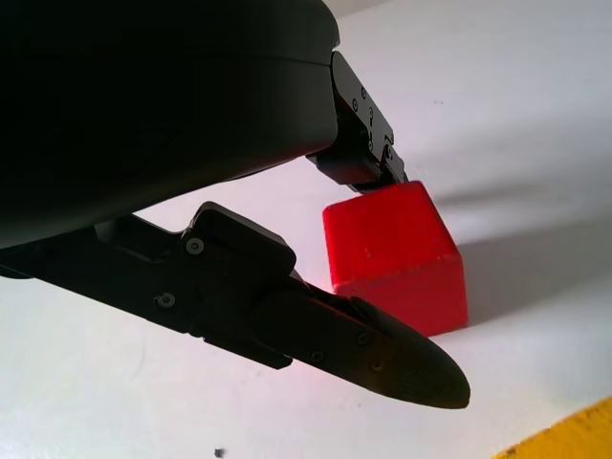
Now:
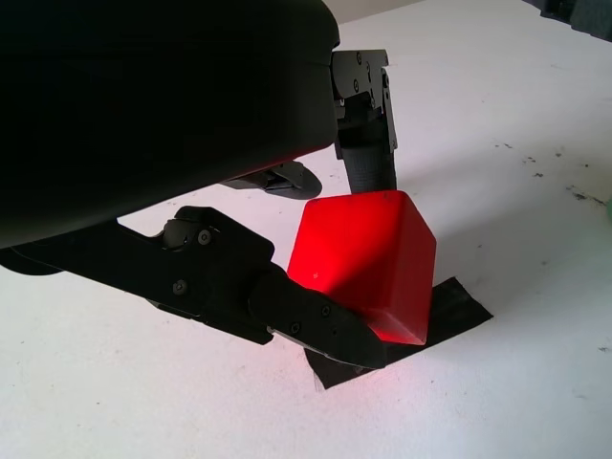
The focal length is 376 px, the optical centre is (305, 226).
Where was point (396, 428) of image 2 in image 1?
out of view
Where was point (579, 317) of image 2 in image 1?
out of view
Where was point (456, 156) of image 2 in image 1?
out of view
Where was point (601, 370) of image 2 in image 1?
out of view
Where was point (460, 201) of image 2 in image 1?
out of view
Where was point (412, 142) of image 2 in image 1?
out of view
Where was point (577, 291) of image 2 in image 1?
out of view
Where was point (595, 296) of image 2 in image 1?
out of view
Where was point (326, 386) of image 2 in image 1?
out of view
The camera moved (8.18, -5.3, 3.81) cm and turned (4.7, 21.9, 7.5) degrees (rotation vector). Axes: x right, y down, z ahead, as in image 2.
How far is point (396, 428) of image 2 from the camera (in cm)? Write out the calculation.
Same point in image 1: out of view, so can't triangulate
Estimated depth ≈ 14.3 cm
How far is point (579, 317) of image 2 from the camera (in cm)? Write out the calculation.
Same point in image 1: out of view, so can't triangulate
Estimated depth ≈ 16.1 cm
